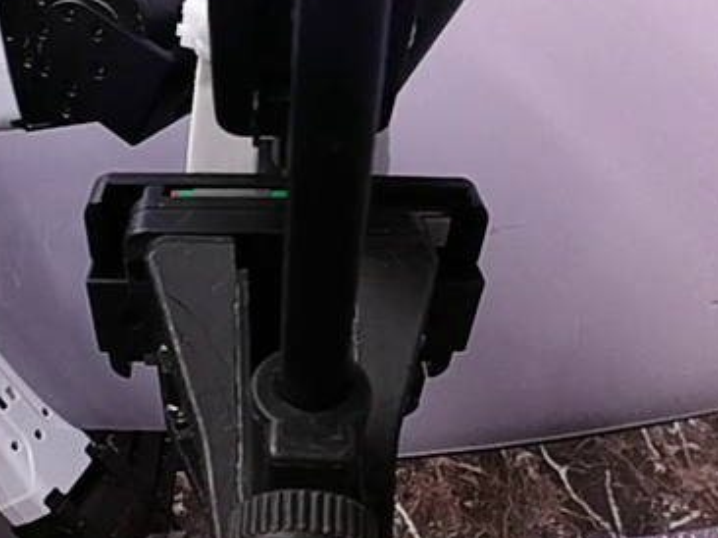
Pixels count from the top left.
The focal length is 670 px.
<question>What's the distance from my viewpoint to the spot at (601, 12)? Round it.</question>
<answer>Maybe 52 cm.</answer>
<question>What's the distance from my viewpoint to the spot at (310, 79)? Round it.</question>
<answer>Maybe 7 cm.</answer>
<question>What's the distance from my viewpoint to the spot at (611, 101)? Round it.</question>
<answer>Maybe 55 cm.</answer>
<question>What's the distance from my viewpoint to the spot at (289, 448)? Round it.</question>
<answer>Maybe 9 cm.</answer>
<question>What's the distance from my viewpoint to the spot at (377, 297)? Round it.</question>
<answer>Maybe 14 cm.</answer>
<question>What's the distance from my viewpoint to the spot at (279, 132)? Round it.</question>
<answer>Maybe 13 cm.</answer>
